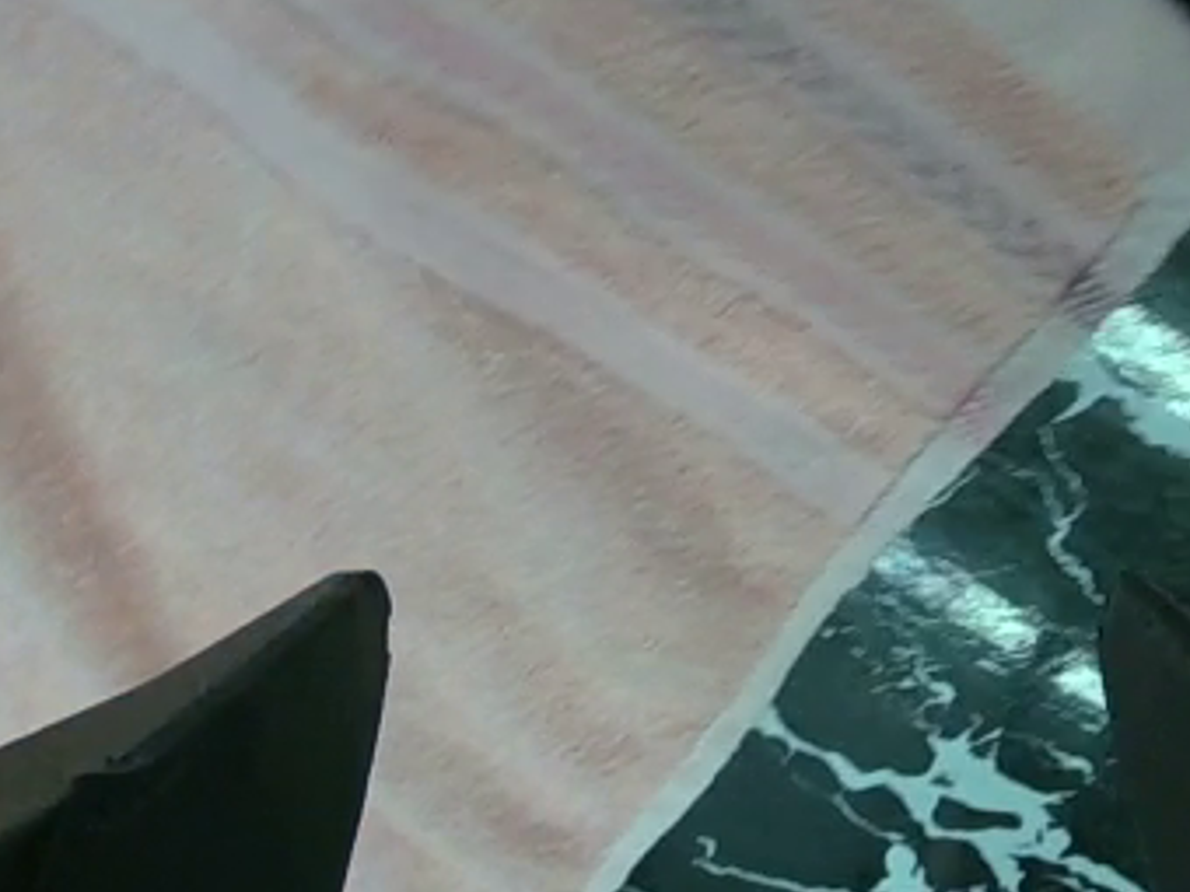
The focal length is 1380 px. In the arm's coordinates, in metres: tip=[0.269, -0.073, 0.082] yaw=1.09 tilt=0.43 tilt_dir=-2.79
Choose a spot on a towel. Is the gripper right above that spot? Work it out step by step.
Towel: pixel (145, 99)
Going straight down, the gripper lands at: (892, 314)
Offset right in the picture: about -0.124 m
Offset up in the picture: about 0.022 m
Picture right, in the arm's axes = (cos(yaw), sin(yaw)) = (cos(1.09), sin(1.09)) = (0.462, 0.887)
Picture up, in the arm's axes = (-sin(yaw), cos(yaw)) = (-0.887, 0.462)
Move = offset right * picture right + offset up * picture up = -0.124 * (0.462, 0.887) + 0.022 * (-0.887, 0.462) = (-0.077, -0.100) m
Target = tip + move = (0.269, -0.073) + (-0.077, -0.100) = (0.192, -0.173) m
Distance to move = sqrt((-0.077)^2 + (-0.100)^2) = 0.126 m
Lined up (within 0.02 m)? 0.126 >= 0.02, so no
